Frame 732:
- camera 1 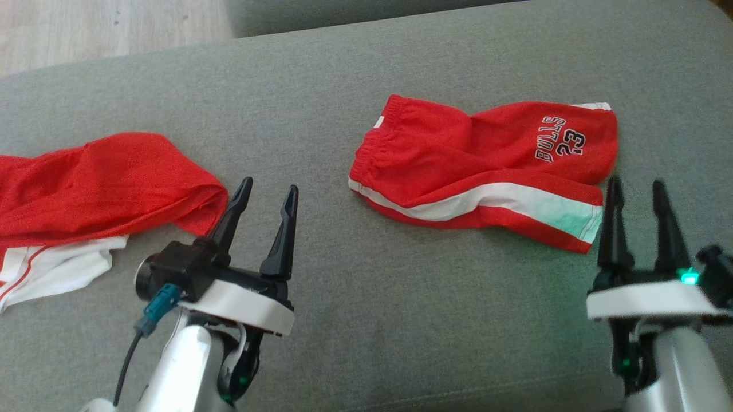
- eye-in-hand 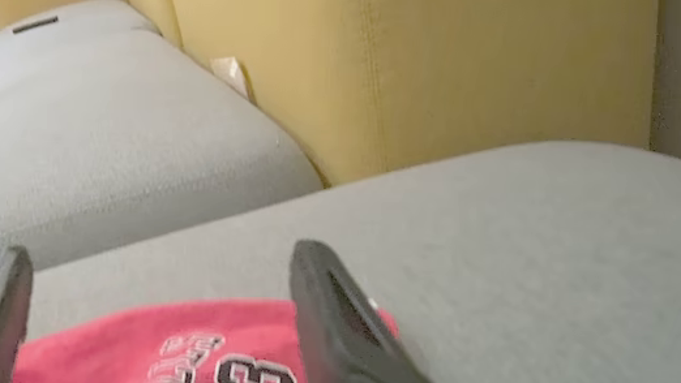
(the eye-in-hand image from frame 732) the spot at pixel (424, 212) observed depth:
16.7 inches
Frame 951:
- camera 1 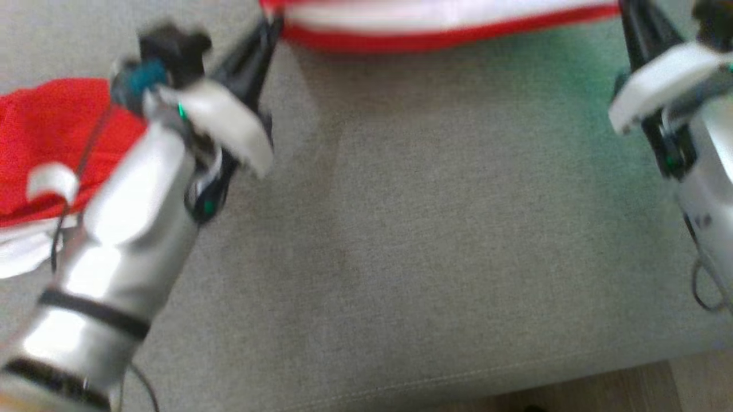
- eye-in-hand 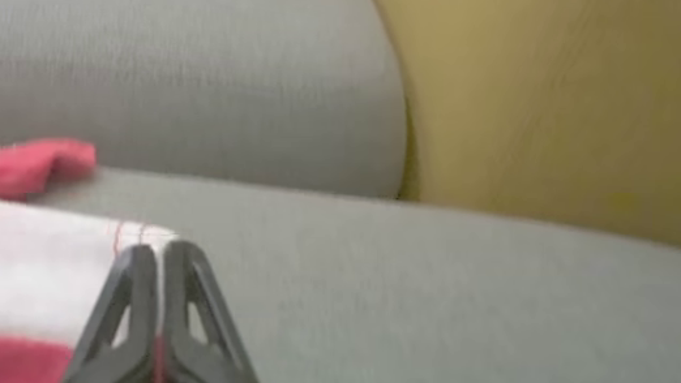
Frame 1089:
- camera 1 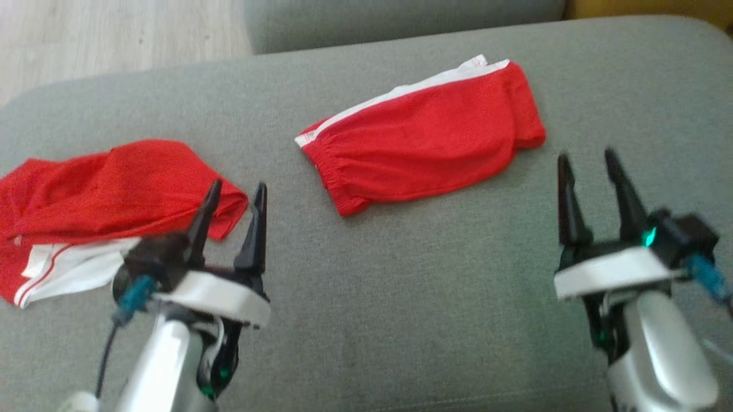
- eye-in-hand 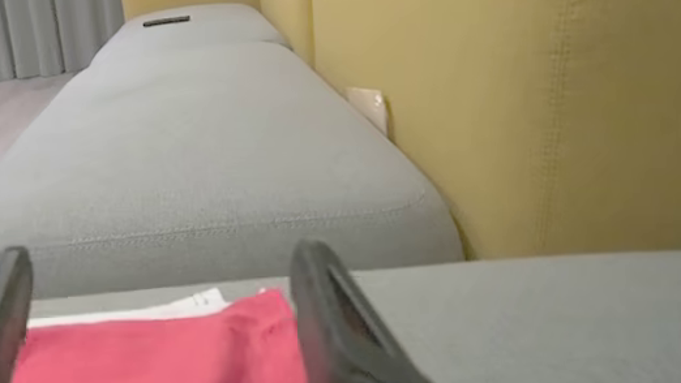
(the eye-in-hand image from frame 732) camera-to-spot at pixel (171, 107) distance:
31.8 inches
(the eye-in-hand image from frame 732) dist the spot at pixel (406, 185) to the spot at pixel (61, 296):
9.8 inches
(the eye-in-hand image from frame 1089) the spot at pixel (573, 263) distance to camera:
19.3 inches
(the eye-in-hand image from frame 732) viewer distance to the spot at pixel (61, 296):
14.6 inches
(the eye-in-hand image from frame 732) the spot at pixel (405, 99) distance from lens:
25.0 inches
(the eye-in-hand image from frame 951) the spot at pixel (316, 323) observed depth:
9.8 inches
